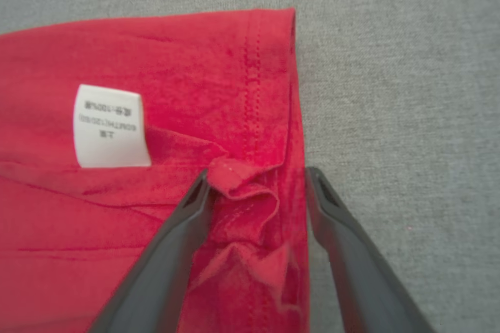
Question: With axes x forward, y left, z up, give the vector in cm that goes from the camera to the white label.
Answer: 9.1, 5.2, 0.6

